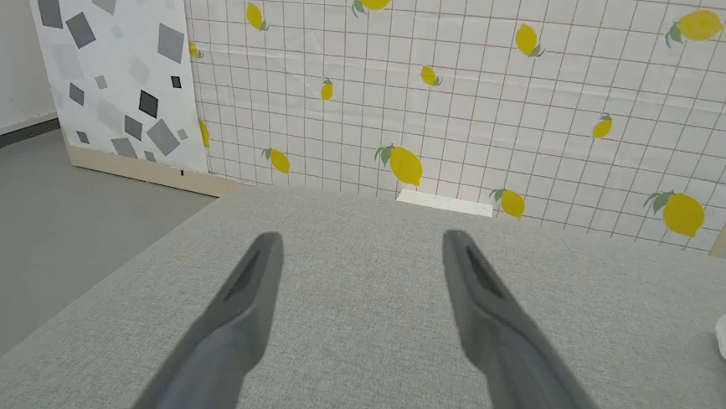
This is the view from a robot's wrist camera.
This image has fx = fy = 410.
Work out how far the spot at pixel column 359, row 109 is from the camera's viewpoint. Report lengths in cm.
That's 98.6 centimetres.

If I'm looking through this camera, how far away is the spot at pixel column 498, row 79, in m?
Depth: 0.872 metres.

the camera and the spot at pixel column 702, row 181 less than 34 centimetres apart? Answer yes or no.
No

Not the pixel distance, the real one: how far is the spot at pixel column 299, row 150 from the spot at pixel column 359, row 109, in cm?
Close to 20.3 centimetres.

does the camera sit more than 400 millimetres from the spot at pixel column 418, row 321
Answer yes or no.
No

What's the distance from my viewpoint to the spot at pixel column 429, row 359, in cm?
Roughly 27.1 centimetres.

